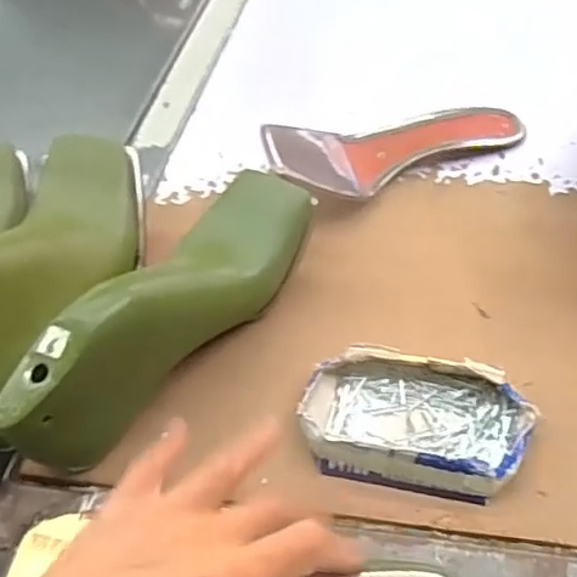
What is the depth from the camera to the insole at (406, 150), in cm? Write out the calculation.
Edge pixels: (267, 159), (524, 137)
Actual size across the line of sight ≈ 20.7 cm
Apparent size = √((524 − 267)² + (159 − 137)²) = 258 px
Focal length ≈ 710 px
Distance = focal length × actual size / apparent size = 710 × 20.7 / 258 = 57.0 cm
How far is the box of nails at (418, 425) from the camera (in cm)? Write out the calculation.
Edge pixels: (300, 399), (530, 442)
Actual size across the line of sight ≈ 14.2 cm
Apparent size = √((530 − 300)² + (442 − 399)²) = 234 px
Distance = focal length × actual size / apparent size = 710 × 14.2 / 234 = 43.1 cm
